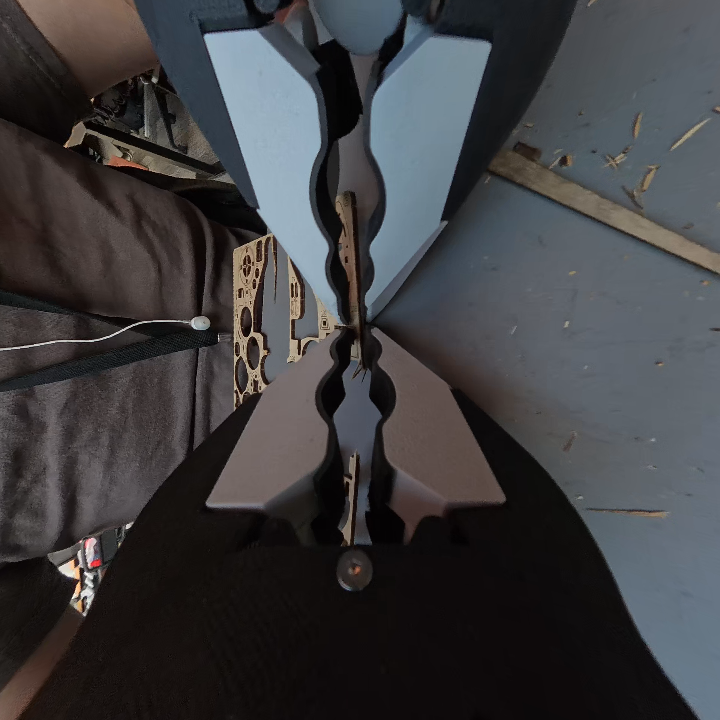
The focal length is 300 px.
Can you tell how far pixel <460, 496> is from the camera? Answer in a sentence.
I'd say 6.5 cm.
In this picture, how far from the camera is pixel <564, 526>? Tell me briefly.
Around 6.0 cm.
Which has more distance from the camera: pixel <52, 44> or pixel <419, 333>? Tell me briefly.
Probably pixel <52, 44>.
Identify whichever of pixel <370, 265> and pixel <243, 57> lies farther from the camera. Answer in a sentence.
My answer is pixel <370, 265>.
Work out how far pixel <258, 221> is from the camera's viewpoint. Answer in a sentence.
I'd estimate 54.1 cm.
